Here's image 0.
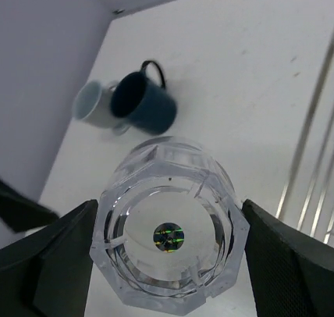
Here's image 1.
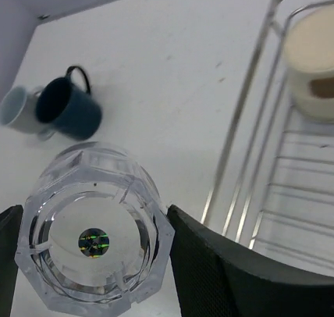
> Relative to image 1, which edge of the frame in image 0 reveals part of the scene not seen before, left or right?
Left
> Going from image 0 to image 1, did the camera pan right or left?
Right
